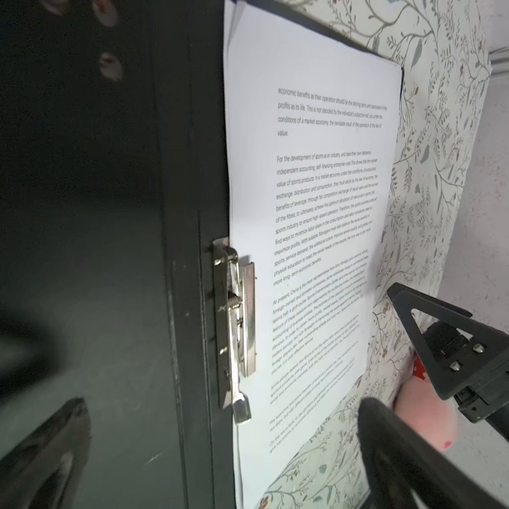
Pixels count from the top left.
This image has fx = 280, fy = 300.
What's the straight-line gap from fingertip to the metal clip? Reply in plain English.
My estimate: 70 millimeters.
